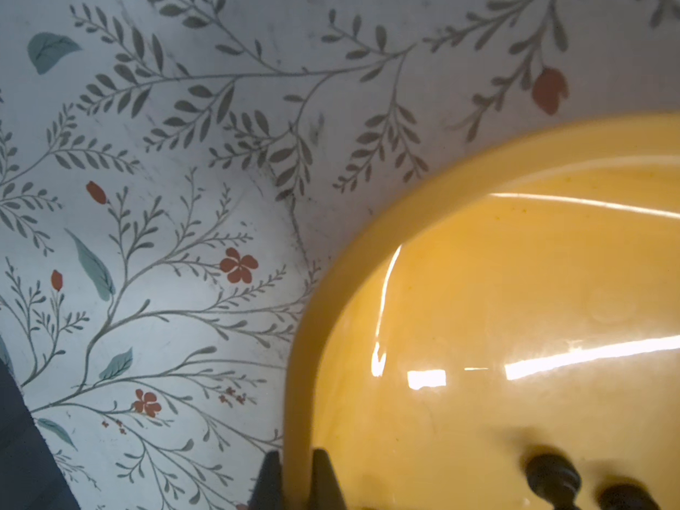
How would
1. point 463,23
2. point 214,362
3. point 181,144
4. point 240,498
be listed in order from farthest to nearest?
1. point 240,498
2. point 214,362
3. point 181,144
4. point 463,23

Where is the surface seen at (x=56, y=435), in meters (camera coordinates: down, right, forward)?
(0.097, -0.163, 0.188)

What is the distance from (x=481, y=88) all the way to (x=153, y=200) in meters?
0.114

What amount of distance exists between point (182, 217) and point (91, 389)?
11.0 centimetres

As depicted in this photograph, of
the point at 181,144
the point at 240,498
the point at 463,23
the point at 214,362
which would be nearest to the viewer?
the point at 463,23

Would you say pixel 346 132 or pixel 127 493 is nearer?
pixel 346 132

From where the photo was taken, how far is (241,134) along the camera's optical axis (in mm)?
119

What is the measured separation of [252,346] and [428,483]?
8.1 cm

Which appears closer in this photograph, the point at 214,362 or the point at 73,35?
the point at 73,35

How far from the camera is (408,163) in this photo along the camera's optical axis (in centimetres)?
11.5

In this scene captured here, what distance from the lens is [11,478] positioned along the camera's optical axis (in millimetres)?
219

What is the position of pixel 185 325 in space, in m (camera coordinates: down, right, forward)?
(0.028, -0.066, 0.148)

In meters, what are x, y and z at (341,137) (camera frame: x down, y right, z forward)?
(-0.034, 0.000, 0.115)

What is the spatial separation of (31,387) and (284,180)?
18.5 cm

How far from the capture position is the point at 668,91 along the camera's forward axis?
4.01 inches

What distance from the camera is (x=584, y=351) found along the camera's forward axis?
118 millimetres

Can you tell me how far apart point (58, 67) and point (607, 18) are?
0.548 feet

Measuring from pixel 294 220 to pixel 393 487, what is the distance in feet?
0.330

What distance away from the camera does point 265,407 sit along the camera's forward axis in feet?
0.505

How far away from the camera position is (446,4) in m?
0.102

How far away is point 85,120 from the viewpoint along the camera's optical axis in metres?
0.126

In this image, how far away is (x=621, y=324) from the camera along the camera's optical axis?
114 mm

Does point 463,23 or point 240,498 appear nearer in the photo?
point 463,23
